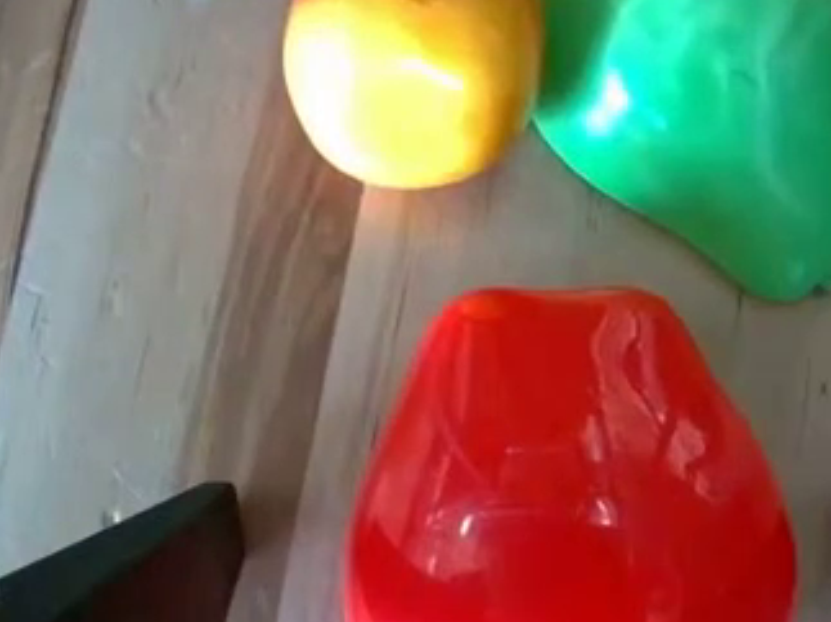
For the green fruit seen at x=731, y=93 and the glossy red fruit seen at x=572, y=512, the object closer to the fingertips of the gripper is the glossy red fruit.
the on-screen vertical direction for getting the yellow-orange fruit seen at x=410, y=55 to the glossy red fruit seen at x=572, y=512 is down
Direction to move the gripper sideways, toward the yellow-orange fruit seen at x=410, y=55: left.
